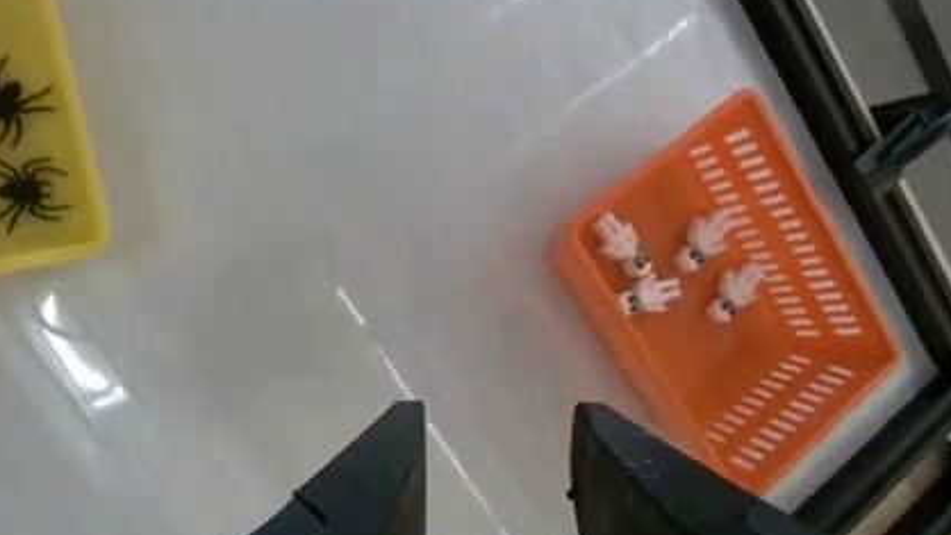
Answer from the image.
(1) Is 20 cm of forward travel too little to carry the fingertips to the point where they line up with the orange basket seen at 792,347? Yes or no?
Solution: Yes.
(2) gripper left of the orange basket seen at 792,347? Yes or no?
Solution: Yes.
